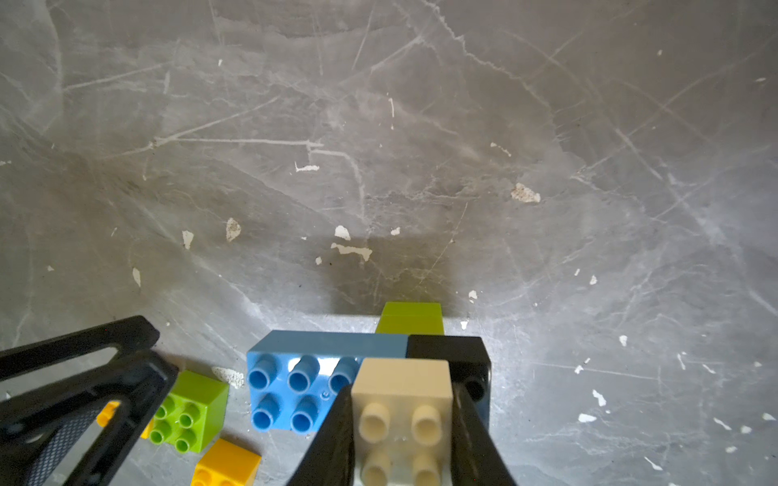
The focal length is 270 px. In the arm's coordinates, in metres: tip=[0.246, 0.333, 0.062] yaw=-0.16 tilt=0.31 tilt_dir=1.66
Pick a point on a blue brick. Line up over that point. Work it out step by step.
Blue brick: at (304, 365)
Where the gripper would land: (401, 399)
Gap right in the image ≈ -0.037 m
Gap up in the image ≈ 0.006 m
Image right, in the arm's axes = (cos(yaw), sin(yaw)) = (cos(-0.16), sin(-0.16)) = (0.987, -0.159)
Image up, in the arm's axes = (-sin(yaw), cos(yaw)) = (0.159, 0.987)
Move = gap right × image right + gap up × image up = -0.037 × (0.987, -0.159) + 0.006 × (0.159, 0.987) = (-0.036, 0.012) m
Target = tip + move = (0.246, 0.333) + (-0.036, 0.012) = (0.210, 0.345) m
Length of the move = √((-0.036)² + 0.012²) = 0.038 m
Lined up before moving (within 0.02 m)? 0.038 ≥ 0.02, so no
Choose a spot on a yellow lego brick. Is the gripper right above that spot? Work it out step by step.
Yellow lego brick: at (228, 464)
Where the gripper would land: (401, 399)
Gap right in the image ≈ -0.109 m
Gap up in the image ≈ -0.086 m
Image right, in the arm's axes = (cos(yaw), sin(yaw)) = (cos(-0.16), sin(-0.16)) = (0.987, -0.159)
Image up, in the arm's axes = (-sin(yaw), cos(yaw)) = (0.159, 0.987)
Move = gap right × image right + gap up × image up = -0.109 × (0.987, -0.159) + (-0.086) × (0.159, 0.987) = (-0.121, -0.068) m
Target = tip + move = (0.246, 0.333) + (-0.121, -0.068) = (0.125, 0.265) m
Length of the move = √((-0.121)² + (-0.068)²) = 0.139 m
Lined up (within 0.02 m)? 0.139 ≥ 0.02, so no
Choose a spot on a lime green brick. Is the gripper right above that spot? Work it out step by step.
Lime green brick: at (190, 414)
Where the gripper would land: (401, 399)
Gap right in the image ≈ -0.119 m
Gap up in the image ≈ -0.047 m
Image right, in the arm's axes = (cos(yaw), sin(yaw)) = (cos(-0.16), sin(-0.16)) = (0.987, -0.159)
Image up, in the arm's axes = (-sin(yaw), cos(yaw)) = (0.159, 0.987)
Move = gap right × image right + gap up × image up = -0.119 × (0.987, -0.159) + (-0.047) × (0.159, 0.987) = (-0.125, -0.027) m
Target = tip + move = (0.246, 0.333) + (-0.125, -0.027) = (0.121, 0.306) m
Length of the move = √((-0.125)² + (-0.027)²) = 0.128 m
Lined up (within 0.02 m)? 0.128 ≥ 0.02, so no
